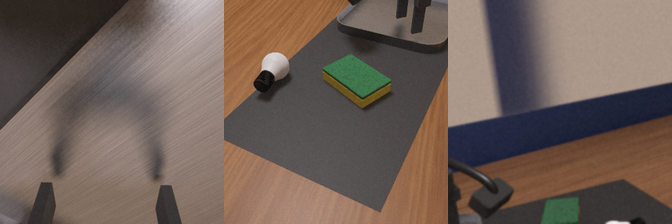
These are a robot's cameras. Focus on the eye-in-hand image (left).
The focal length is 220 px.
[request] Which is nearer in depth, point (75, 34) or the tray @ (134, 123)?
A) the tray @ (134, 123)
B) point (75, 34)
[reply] B)
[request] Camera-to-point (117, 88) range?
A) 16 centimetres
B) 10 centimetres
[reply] B)
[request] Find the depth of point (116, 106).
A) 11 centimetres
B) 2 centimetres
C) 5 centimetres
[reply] A)
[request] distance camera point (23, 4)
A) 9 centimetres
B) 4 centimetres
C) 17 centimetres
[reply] A)
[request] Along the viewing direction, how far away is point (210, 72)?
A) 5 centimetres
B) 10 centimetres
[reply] B)
